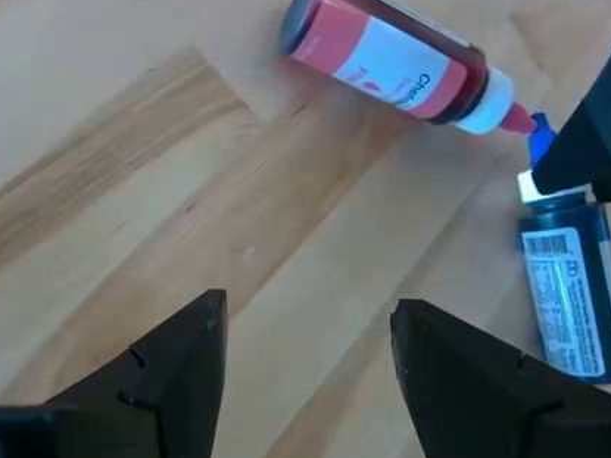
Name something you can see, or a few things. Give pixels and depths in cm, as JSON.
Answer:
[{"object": "red bottle", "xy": [399, 68], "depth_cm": 18.0}]

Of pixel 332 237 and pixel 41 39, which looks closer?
pixel 41 39

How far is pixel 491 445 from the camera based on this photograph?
7.1 cm

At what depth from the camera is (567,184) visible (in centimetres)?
19.6

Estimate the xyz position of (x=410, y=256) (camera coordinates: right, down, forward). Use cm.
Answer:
(4.5, 1.2, 21.0)

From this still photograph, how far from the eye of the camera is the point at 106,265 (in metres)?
0.157

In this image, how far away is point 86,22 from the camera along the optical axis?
6.34 inches

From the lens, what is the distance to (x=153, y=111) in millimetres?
168

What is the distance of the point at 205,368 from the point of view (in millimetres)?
79

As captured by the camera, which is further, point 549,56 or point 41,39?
point 549,56

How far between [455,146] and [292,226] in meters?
0.092

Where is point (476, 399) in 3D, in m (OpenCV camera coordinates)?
(0.026, 0.026, 0.075)

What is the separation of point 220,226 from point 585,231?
0.153 meters

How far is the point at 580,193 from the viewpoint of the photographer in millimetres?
215

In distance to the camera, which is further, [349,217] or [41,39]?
[349,217]

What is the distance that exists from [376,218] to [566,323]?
0.311 feet

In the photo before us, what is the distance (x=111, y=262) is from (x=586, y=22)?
278 millimetres

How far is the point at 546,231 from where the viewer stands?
0.714 ft
